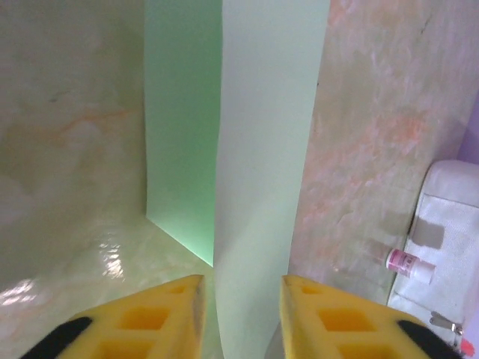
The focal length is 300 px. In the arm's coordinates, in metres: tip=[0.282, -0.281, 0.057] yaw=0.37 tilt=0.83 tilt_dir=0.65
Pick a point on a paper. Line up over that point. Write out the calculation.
Paper: at (273, 39)
Spot straight below the gripper: (180, 234)
Error right in the picture ≈ 0.057 m
Error up in the picture ≈ 0.078 m
Picture right, in the arm's axes = (cos(yaw), sin(yaw)) = (cos(0.37), sin(0.37)) = (0.932, 0.362)
Picture up, in the arm's axes = (-sin(yaw), cos(yaw)) = (-0.362, 0.932)
Move = error right · picture right + error up · picture up = 0.057 · (0.932, 0.362) + 0.078 · (-0.362, 0.932) = (0.025, 0.093) m
Target = tip + move = (0.282, -0.281) + (0.025, 0.093) = (0.307, -0.188) m
Distance to move = √(0.025² + 0.093²) = 0.096 m
Lined up before the move (within 0.02 m)? 0.096 ≥ 0.02, so no
